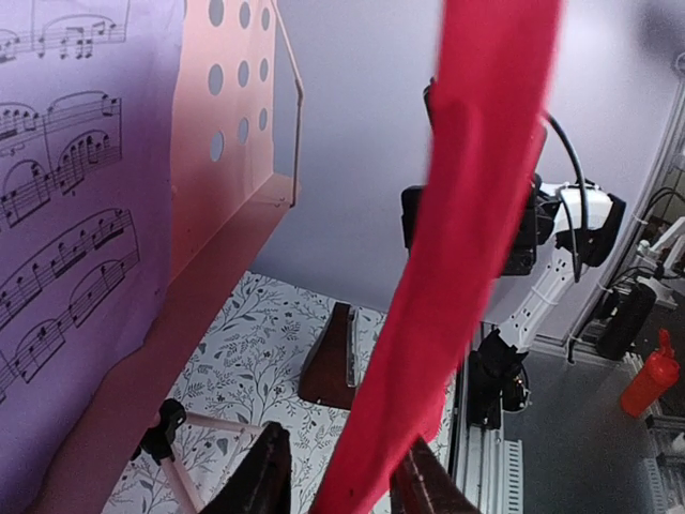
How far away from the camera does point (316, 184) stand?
2.637 feet

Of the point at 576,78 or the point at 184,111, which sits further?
the point at 576,78

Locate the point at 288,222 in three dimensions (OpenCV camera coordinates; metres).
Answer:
(-0.122, -0.072, 0.871)

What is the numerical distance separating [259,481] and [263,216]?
22.4 centimetres

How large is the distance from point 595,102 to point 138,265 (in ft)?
2.505

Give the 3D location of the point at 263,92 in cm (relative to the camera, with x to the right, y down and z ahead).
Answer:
(-6.2, -13.1, 27.7)

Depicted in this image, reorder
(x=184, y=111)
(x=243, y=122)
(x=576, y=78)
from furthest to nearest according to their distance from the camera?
(x=576, y=78) > (x=243, y=122) > (x=184, y=111)

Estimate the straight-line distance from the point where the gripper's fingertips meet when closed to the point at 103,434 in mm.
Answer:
96

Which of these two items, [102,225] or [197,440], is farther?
[197,440]

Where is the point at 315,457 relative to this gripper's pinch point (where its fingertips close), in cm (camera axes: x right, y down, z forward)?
(-3.9, 27.9, 43.1)

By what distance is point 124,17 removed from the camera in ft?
0.305

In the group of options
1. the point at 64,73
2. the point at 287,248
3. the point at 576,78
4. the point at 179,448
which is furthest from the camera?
the point at 287,248

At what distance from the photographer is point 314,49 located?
658 millimetres

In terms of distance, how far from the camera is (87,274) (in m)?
0.113

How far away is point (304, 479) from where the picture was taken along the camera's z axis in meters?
0.490

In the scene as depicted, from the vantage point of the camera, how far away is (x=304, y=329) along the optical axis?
77.5 cm

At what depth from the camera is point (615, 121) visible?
1.781 feet

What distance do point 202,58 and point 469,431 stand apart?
2.231 ft

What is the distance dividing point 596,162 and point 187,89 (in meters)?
0.739

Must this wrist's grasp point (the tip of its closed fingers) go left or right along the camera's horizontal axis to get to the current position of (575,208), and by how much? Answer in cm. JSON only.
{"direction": "right", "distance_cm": 30.3}

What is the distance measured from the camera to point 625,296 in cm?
74.1

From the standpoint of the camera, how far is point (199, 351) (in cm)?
67.5

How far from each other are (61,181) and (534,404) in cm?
82.2

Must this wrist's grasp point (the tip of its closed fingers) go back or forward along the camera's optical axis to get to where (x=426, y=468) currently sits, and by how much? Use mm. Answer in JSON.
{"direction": "back", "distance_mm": 26}

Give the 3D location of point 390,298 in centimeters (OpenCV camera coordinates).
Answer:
(12.5, 11.3, 88.9)

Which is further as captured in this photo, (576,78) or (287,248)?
(287,248)

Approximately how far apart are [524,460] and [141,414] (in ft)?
2.179
